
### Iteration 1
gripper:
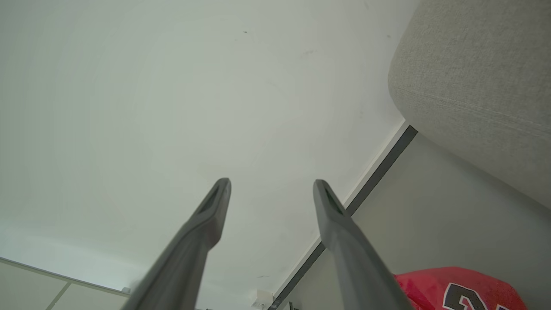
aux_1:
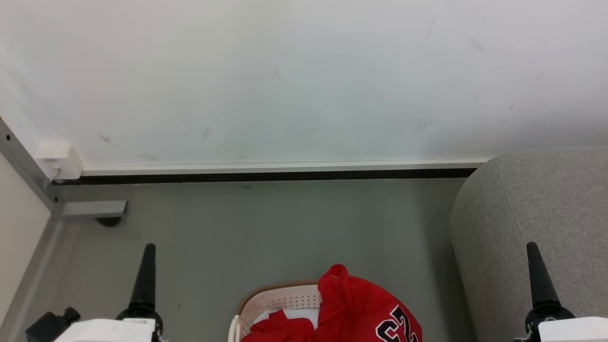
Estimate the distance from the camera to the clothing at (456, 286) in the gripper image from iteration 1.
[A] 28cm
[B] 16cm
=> [A] 28cm

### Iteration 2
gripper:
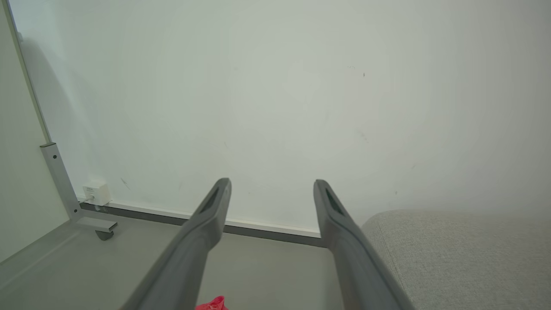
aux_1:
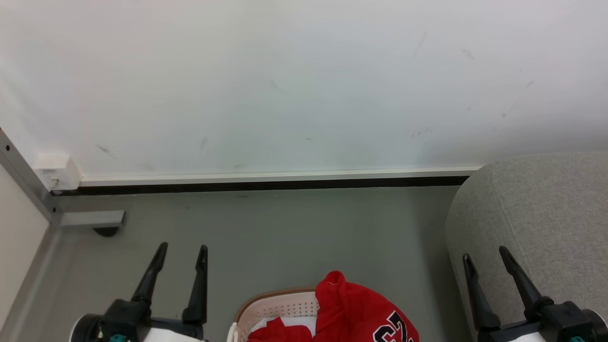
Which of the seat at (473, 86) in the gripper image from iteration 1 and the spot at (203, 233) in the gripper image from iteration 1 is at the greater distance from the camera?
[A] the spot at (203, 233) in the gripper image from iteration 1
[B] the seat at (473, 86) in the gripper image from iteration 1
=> [B] the seat at (473, 86) in the gripper image from iteration 1
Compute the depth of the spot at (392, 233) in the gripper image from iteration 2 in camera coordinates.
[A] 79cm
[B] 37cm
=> [B] 37cm
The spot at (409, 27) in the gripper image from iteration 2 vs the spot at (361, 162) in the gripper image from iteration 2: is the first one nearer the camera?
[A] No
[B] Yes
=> [B] Yes
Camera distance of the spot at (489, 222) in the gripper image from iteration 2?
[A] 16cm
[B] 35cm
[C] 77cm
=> [B] 35cm
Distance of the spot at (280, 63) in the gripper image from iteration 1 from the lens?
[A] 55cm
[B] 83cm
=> [A] 55cm
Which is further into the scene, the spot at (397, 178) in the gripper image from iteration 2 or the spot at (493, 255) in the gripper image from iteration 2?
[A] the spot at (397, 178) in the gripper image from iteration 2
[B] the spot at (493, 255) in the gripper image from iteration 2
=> [A] the spot at (397, 178) in the gripper image from iteration 2
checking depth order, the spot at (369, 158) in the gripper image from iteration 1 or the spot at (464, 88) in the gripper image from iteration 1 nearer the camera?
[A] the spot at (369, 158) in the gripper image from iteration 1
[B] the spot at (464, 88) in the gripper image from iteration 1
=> [B] the spot at (464, 88) in the gripper image from iteration 1
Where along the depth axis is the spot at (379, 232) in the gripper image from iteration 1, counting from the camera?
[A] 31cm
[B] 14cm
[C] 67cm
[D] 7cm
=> [C] 67cm
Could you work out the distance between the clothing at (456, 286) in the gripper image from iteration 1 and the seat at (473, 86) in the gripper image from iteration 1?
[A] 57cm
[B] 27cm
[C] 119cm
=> [B] 27cm
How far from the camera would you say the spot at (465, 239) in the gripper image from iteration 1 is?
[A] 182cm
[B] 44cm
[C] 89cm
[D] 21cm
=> [B] 44cm
